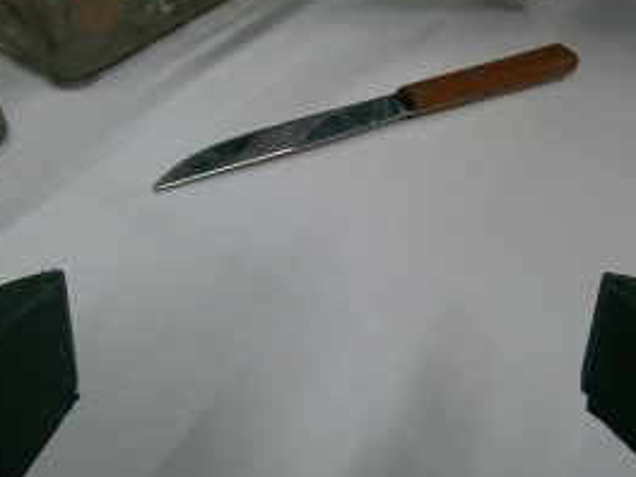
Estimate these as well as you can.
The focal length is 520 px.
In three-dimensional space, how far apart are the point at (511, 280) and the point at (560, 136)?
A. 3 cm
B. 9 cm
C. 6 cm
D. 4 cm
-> B
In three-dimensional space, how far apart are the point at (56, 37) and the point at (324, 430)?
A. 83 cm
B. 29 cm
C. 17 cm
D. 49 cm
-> C
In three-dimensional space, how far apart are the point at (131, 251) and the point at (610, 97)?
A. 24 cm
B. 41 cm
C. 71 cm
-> A
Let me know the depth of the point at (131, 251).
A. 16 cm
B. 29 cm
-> A
